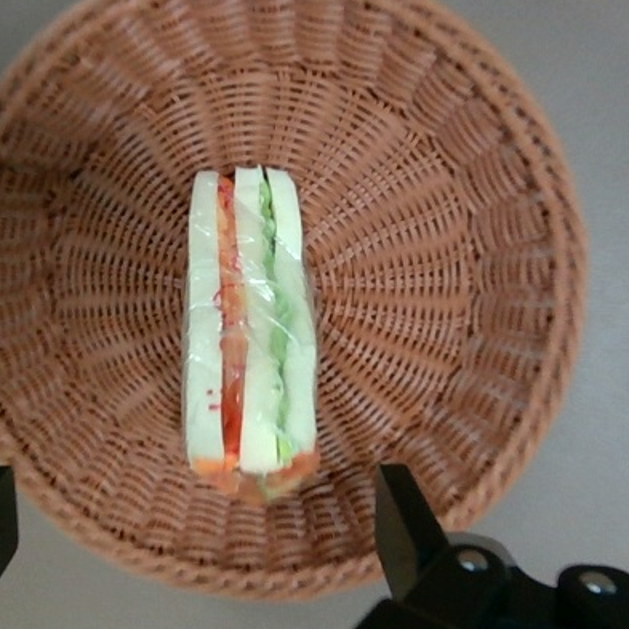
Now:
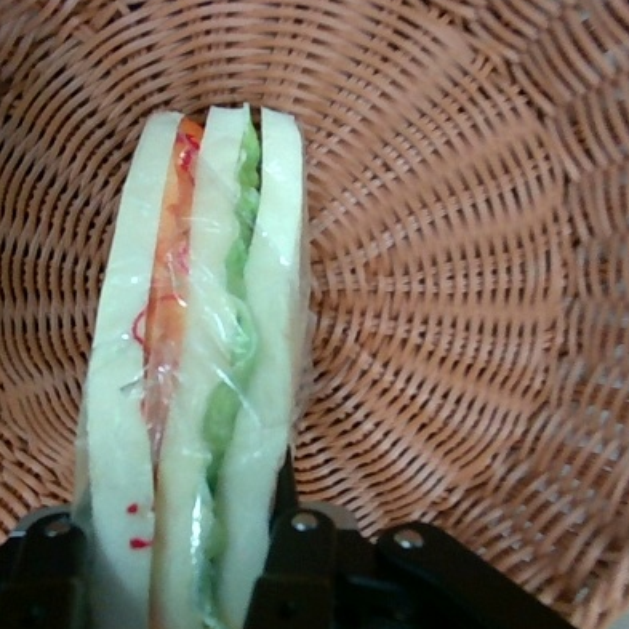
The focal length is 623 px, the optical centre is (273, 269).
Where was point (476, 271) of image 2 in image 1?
[409, 274]
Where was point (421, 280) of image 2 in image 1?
[373, 280]
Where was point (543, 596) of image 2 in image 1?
[451, 488]
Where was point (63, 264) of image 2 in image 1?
[129, 268]
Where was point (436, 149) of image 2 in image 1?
[382, 193]
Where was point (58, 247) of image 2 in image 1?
[126, 256]
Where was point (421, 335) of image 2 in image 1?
[373, 317]
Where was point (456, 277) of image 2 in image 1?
[396, 278]
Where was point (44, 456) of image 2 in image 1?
[108, 406]
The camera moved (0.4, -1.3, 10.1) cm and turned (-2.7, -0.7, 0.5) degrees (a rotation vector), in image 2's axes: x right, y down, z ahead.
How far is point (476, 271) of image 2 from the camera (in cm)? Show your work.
In image 1: (409, 274)
Lens distortion: small
With the camera's turn undone = (409, 274) rotated by (2.7, 0.7, -0.5) degrees = (417, 243)
Shift in x = 417 − 476 = -59 px
Pixels from centre = 417 − 273 = 144 px
Depth = (focal length × move right − pixels from centre × move ahead) / shift = (623 × 0.4 − 144 × 10.1) / (-59) = (249.2 − 1454.4) / (-59) = -1205.2 / (-59) = 20.4 cm
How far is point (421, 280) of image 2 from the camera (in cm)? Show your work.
In image 1: (373, 280)
Lens distortion: small
With the camera's turn undone = (373, 280) rotated by (2.7, 0.7, -0.5) degrees = (381, 250)
Shift in x = 381 − 421 = -40 px
Pixels from centre = 381 − 273 = 108 px
Depth = (focal length × move right − pixels from centre × move ahead) / shift = (623 × 0.4 − 108 × 10.1) / (-40) = (249.2 − 1090.8) / (-40) = -841.6 / (-40) = 21.0 cm
